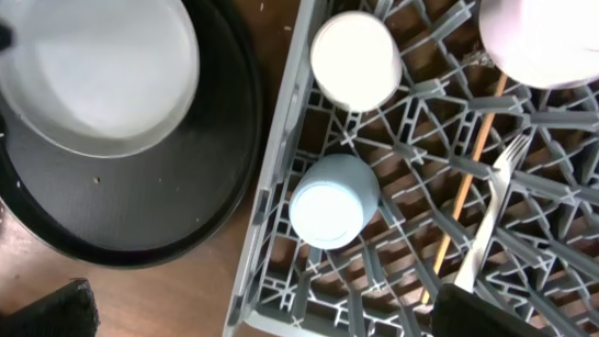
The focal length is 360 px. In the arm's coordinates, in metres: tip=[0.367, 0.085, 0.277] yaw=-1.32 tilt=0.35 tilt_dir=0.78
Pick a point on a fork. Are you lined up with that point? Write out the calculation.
Fork: pixel (511, 155)
Going straight down, the gripper lands at: (307, 186)
Gap right in the picture ≈ 0.176 m
Gap up in the picture ≈ 0.021 m
Picture right, in the arm's axes = (cos(yaw), sin(yaw)) = (cos(-1.32), sin(-1.32)) = (0.248, -0.969)
Picture up, in the arm's axes = (-sin(yaw), cos(yaw)) = (0.969, 0.248)
Move = gap right · picture right + gap up · picture up = 0.176 · (0.248, -0.969) + 0.021 · (0.969, 0.248) = (0.064, -0.165) m
New position = tip + move = (0.367, 0.085) + (0.064, -0.165) = (0.431, -0.080) m
Distance to move = √(0.064² + (-0.165)²) = 0.177 m
Lined up (within 0.02 m)? 0.177 ≥ 0.02, so no
